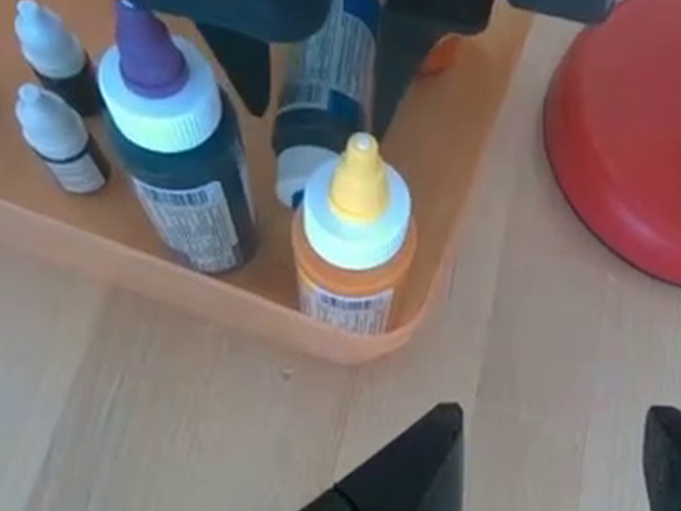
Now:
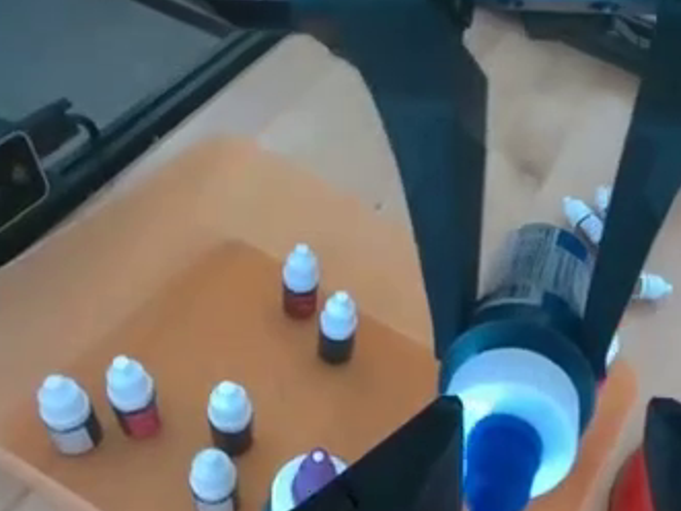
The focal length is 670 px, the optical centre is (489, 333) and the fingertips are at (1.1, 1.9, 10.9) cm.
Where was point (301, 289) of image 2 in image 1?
out of view
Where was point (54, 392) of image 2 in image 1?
out of view
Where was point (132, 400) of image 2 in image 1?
out of view
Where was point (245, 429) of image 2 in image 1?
[82, 68]
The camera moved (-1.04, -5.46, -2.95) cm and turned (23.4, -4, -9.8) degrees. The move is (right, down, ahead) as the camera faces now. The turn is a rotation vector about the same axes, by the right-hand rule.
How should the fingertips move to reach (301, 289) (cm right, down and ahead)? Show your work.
Match in image 1: out of view, so can't triangulate
Depth ≈ 34.5 cm
Right of the camera = (x - centre x) · depth / focal length = (301 - 489) · 34.5 / 670 = -9.7 cm
Down from the camera = (y - centre y) · depth / focal length = (289 - 333) · 34.5 / 670 = -2.3 cm
Offset = (right, down, depth) - fingertips = (-9.7, -2.3, 34.5) - (1.1, 1.9, 10.9) = (-10.8, -4.2, 23.6) cm
Is that point where the fingertips would close? no
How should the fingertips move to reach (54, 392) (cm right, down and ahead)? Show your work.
Match in image 1: out of view, so can't triangulate
Depth ≈ 26.4 cm
Right of the camera ≈ -17.3 cm
Down from the camera ≈ 2.3 cm
Offset = (right, down, depth) - fingertips = (-17.3, 2.3, 26.4) - (1.1, 1.9, 10.9) = (-18.4, 0.4, 15.5) cm
Is that point where the fingertips would close? no
